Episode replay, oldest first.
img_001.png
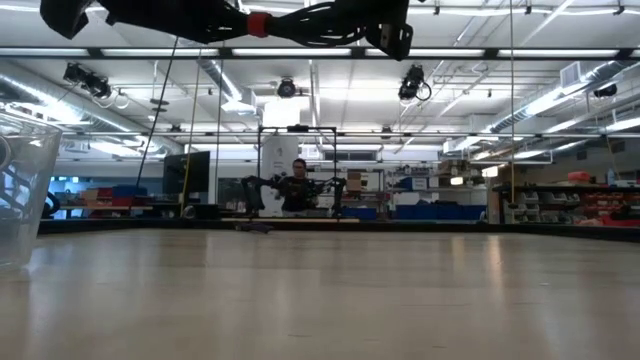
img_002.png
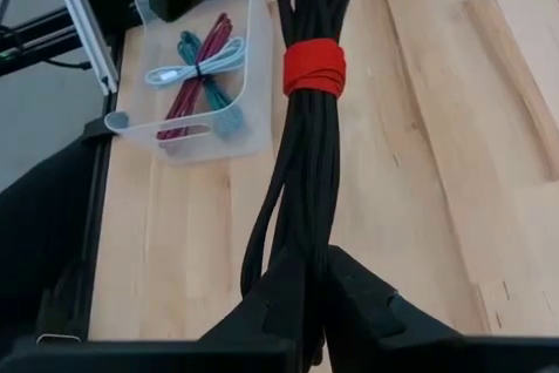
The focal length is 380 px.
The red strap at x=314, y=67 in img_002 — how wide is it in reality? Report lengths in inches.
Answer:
0.7
